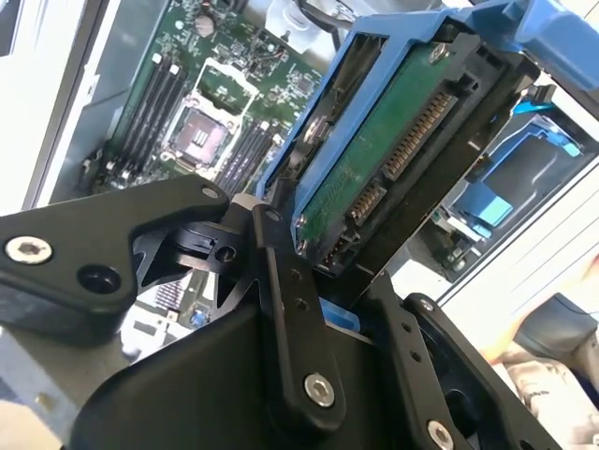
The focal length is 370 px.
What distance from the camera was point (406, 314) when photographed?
10.5 cm

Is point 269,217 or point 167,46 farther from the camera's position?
point 167,46

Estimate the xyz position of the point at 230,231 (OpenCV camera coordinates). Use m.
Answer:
(-0.019, 0.002, 0.107)

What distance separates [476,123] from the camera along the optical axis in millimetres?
90

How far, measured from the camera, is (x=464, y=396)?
0.096 metres

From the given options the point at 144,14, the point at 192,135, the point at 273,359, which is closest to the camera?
the point at 273,359

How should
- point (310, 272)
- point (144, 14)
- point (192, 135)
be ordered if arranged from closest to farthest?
point (310, 272), point (144, 14), point (192, 135)

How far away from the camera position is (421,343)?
94mm

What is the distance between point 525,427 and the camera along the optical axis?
3.32 inches

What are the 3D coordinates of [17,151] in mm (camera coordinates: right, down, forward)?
(-383, -98, 501)

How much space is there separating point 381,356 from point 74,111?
1.070ft

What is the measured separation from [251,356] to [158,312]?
0.385 metres

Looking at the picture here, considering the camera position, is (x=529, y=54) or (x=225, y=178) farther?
(x=225, y=178)

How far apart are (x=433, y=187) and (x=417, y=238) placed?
1.221 feet

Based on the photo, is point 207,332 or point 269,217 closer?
point 207,332

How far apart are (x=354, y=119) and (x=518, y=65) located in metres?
0.051

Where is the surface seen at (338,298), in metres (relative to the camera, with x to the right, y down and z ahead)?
(0.012, 0.023, 0.114)

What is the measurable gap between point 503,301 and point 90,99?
687 millimetres

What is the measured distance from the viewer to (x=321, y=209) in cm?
12.2

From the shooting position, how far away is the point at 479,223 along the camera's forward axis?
1.236 ft

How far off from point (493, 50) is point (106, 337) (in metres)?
0.102

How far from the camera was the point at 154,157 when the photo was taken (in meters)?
0.480

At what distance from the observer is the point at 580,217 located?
22.45 inches
